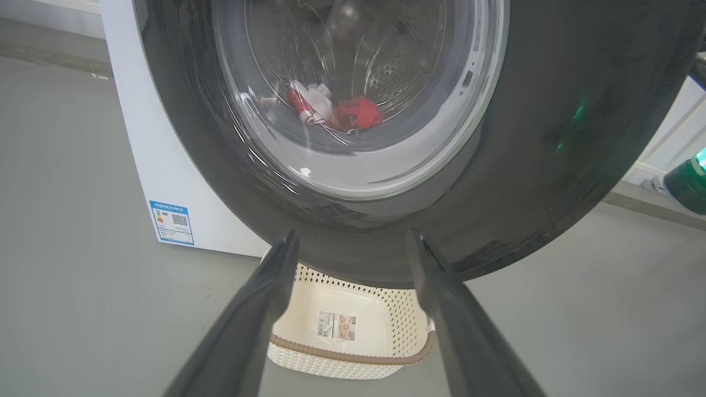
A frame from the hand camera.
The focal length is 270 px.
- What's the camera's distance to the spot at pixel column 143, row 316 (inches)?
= 18.0
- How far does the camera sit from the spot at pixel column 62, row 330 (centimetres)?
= 40.6
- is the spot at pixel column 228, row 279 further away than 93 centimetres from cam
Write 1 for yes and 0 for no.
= 0
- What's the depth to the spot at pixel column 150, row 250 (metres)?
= 0.556
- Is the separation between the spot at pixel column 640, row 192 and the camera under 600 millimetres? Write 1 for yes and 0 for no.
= 0
